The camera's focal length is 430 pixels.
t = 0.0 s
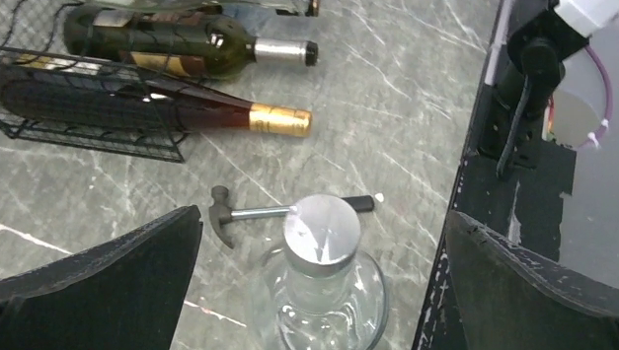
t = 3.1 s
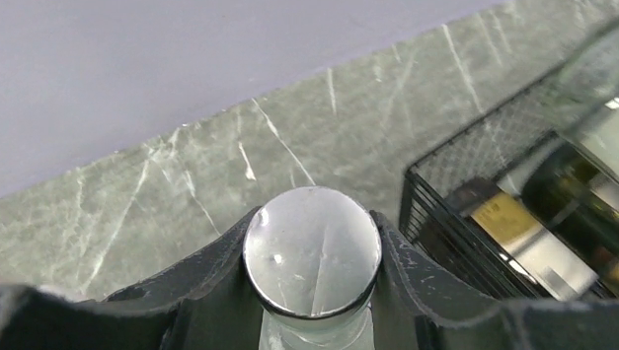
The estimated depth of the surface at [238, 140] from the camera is 0.448 m.
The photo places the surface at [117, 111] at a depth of 0.427 m.
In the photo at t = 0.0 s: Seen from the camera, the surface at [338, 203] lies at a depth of 0.185 m.
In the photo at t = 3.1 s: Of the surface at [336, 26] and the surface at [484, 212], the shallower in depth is the surface at [484, 212].
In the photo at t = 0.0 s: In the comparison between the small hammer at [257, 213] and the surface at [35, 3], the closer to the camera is the small hammer at [257, 213].
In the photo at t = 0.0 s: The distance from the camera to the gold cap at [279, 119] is 0.450 m.
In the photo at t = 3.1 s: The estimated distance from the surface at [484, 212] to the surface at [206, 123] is 0.302 m.
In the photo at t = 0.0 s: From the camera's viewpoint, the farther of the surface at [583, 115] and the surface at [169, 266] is the surface at [583, 115].
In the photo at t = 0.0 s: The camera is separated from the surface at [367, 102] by 0.529 m.
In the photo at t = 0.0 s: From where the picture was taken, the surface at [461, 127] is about 0.508 m away.
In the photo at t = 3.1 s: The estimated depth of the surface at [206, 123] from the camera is 0.465 m.
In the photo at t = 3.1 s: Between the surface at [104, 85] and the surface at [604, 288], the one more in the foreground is the surface at [604, 288].
